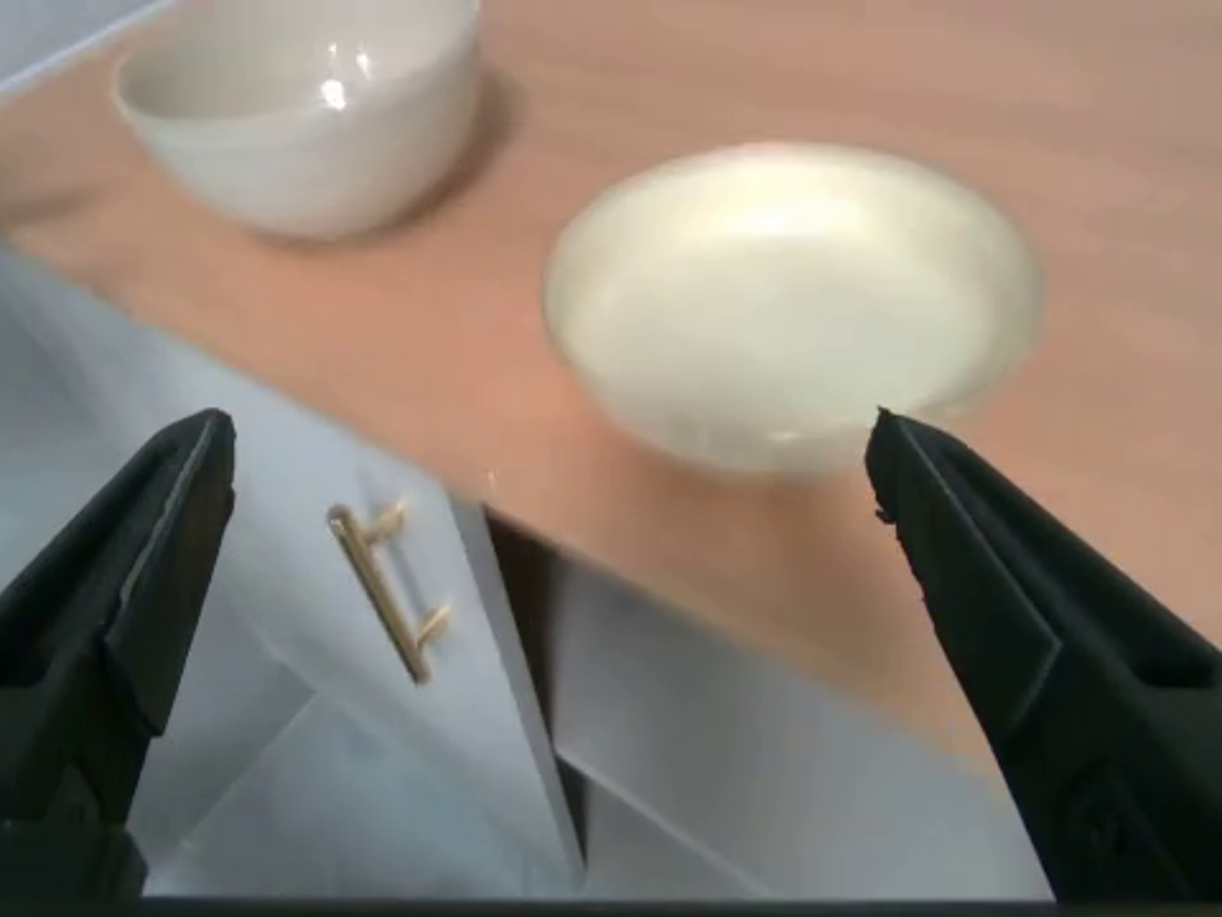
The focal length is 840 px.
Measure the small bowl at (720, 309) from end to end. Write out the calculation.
Physical size ≈ 14.9 cm
Edge pixels: (546, 309), (1042, 309)
Size in the image = 1042 − 546 = 496 px
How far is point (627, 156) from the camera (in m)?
0.38
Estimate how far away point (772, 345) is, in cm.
27.6
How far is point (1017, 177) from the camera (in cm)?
33.3
